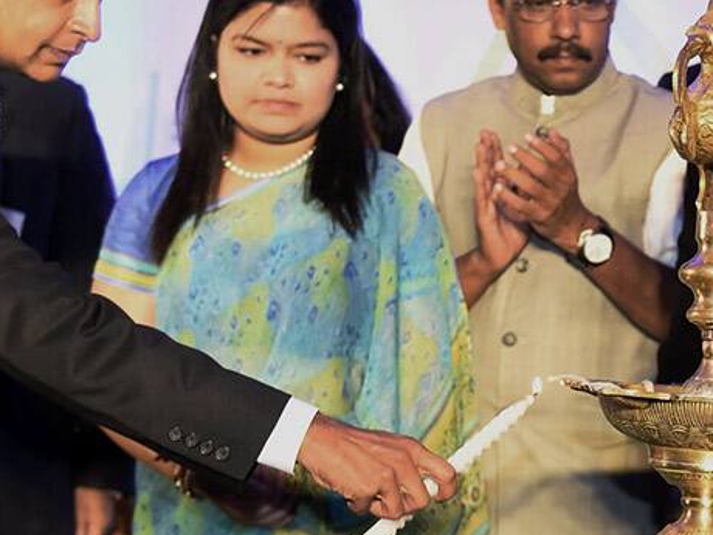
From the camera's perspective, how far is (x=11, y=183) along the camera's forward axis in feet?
12.6

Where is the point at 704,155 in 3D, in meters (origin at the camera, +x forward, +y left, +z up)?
(2.09, -0.41, 0.13)

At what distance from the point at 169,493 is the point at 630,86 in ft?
4.15

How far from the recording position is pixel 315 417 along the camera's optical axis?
2.63m

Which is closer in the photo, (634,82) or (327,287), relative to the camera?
(327,287)

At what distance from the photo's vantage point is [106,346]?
2.66 m

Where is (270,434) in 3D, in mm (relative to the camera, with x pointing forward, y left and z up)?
(2635, 124, -242)

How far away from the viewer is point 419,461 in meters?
2.54

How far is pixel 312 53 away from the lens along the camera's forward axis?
10.6 feet

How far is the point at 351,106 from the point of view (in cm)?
329

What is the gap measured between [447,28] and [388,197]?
234 cm

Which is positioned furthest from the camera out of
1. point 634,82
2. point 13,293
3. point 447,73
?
point 447,73

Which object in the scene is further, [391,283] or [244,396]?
[391,283]

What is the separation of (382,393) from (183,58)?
2.97 metres

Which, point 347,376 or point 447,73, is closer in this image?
point 347,376

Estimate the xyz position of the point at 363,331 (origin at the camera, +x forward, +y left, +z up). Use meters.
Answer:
(3.16, -0.01, -0.11)

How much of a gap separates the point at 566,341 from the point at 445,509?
505mm

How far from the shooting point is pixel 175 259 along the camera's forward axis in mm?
3243

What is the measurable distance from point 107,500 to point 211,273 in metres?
1.02

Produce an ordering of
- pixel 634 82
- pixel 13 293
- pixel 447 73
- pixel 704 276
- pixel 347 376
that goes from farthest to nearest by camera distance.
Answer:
pixel 447 73
pixel 634 82
pixel 347 376
pixel 13 293
pixel 704 276

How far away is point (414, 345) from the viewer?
10.3ft

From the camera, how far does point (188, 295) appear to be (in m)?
3.20

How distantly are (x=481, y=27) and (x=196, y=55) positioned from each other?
2.18 meters
